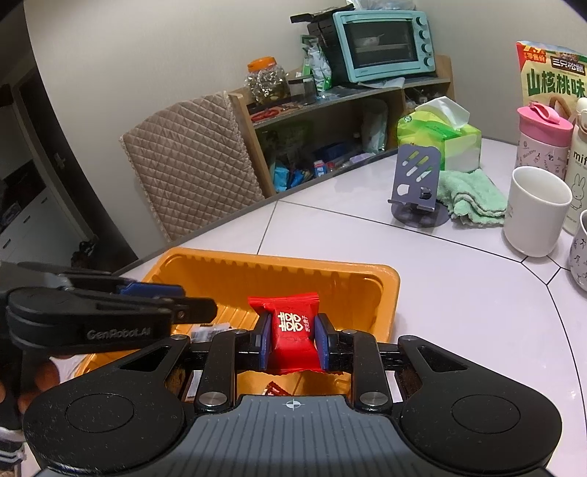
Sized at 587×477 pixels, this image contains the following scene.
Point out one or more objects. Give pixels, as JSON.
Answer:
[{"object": "red candy packet", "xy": [291, 330]}]

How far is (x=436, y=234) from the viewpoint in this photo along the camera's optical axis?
0.316 m

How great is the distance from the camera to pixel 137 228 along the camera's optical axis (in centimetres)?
122.9

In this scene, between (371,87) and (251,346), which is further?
(371,87)

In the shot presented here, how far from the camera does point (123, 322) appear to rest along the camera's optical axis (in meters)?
0.107

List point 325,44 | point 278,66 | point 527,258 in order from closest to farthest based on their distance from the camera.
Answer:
point 527,258 → point 325,44 → point 278,66

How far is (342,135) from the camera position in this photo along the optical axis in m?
1.251

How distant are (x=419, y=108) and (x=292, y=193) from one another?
0.287m

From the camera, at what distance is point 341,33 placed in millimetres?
731

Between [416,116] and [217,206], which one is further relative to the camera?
[217,206]

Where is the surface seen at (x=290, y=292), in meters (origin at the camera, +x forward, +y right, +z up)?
(0.260, -0.003, -0.037)

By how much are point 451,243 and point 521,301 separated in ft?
0.385

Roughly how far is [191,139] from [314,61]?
579 mm

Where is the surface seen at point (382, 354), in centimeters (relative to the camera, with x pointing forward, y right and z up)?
(8.7, 3.1, -3.5)

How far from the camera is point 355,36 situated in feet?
2.484

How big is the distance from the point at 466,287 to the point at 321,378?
0.176 metres

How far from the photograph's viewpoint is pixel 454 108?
330 millimetres

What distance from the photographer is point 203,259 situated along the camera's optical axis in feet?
0.963
